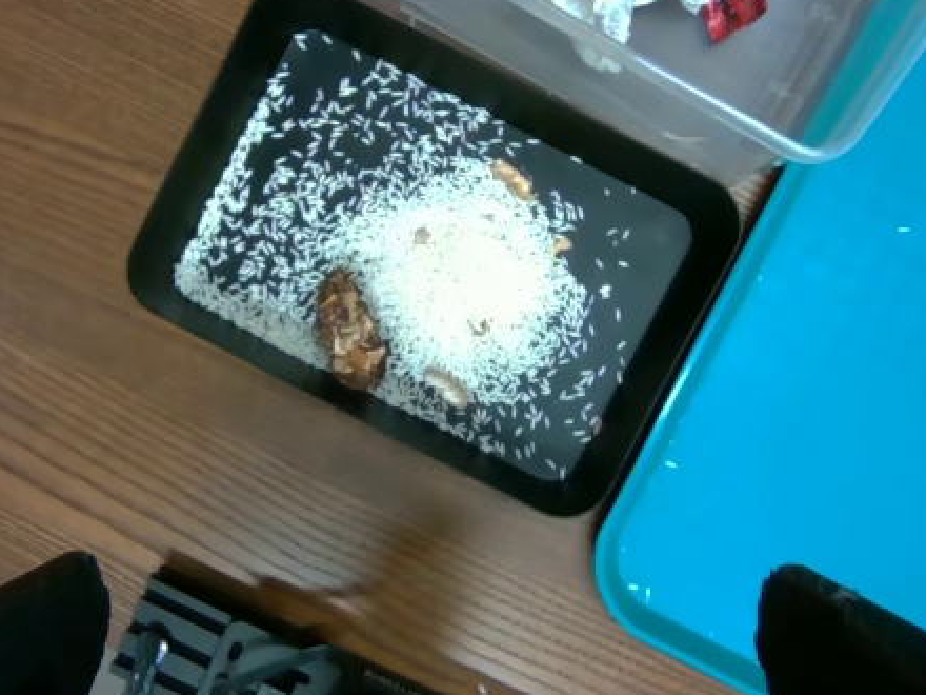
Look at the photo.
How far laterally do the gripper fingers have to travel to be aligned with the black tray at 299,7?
I'd say 0.072 m to the left.
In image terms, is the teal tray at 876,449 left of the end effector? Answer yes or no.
no
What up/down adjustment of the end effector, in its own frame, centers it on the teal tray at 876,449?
Go 0.141 m down.
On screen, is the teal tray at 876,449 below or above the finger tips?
In the picture, the teal tray at 876,449 is above the finger tips.
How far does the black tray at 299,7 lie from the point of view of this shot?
Approximately 0.357 m.
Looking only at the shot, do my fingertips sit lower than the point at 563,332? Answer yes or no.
Yes.
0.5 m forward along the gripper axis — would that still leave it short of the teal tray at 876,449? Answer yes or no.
no
